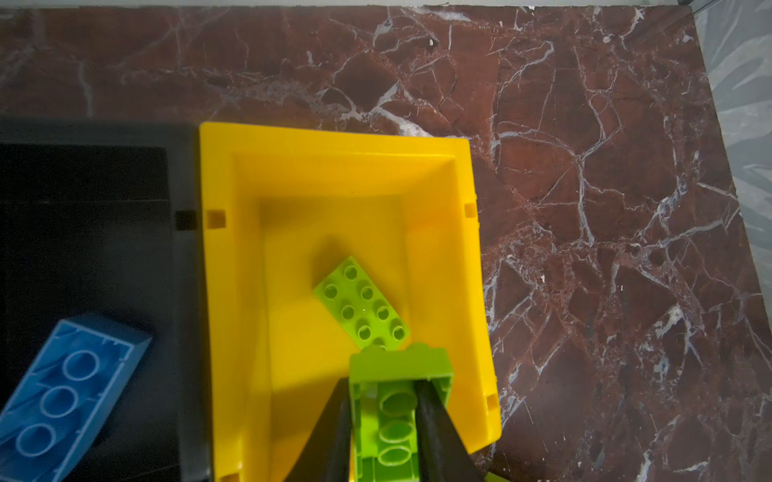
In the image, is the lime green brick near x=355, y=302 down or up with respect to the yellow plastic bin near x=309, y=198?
Down

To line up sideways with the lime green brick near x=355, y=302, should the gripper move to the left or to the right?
Left

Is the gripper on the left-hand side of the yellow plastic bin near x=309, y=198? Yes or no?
No

